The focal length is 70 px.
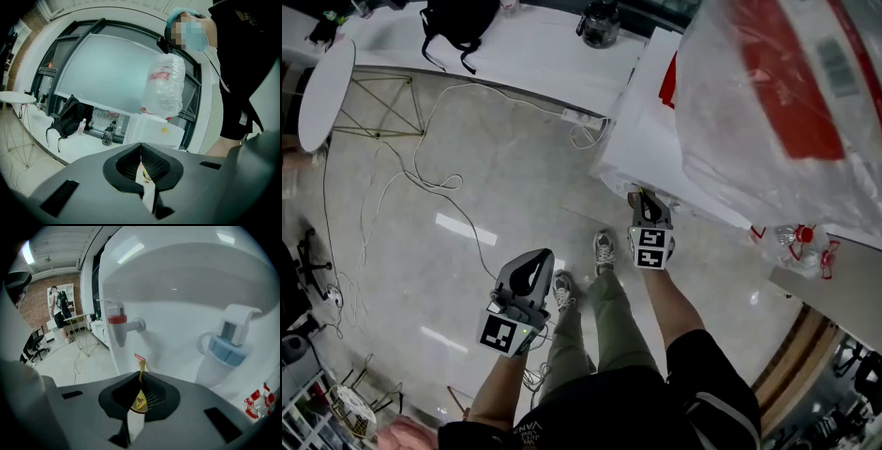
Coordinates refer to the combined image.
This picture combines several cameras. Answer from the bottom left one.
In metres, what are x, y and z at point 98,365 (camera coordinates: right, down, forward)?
(-0.700, 0.443, 0.928)

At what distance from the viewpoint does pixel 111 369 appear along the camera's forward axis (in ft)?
2.922

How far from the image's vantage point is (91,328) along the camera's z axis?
5.629 ft

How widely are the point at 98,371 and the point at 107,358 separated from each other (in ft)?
0.943

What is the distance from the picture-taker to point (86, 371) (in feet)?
2.629

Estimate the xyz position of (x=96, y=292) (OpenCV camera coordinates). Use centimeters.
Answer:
(-137.8, -143.6, 159.3)

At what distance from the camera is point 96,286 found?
5.010 feet

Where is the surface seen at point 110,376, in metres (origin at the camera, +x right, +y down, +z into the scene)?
(-0.415, 0.523, 0.792)

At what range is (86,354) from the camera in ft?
3.647

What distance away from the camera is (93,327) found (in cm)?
152.0

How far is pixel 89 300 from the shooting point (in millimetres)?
1698

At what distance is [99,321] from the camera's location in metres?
1.681

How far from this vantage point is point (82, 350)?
3.969 feet

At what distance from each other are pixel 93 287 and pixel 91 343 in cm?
185.7

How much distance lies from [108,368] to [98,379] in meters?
0.219
